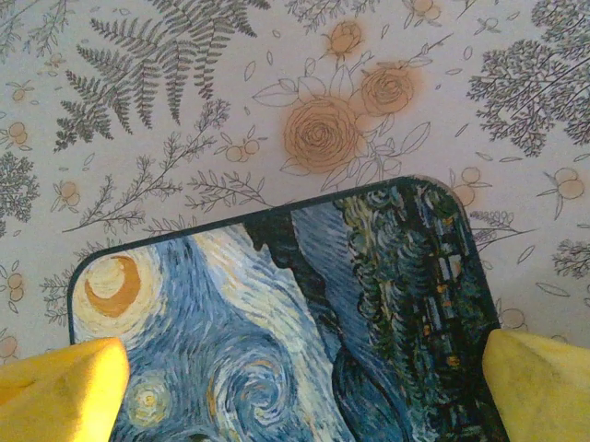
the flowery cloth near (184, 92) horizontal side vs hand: left
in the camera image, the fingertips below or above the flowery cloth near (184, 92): below
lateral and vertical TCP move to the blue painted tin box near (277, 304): 0.008 m left, then 0.002 m up
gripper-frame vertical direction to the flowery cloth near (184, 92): up
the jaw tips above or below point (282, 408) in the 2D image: above
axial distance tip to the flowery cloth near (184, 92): 0.152 m
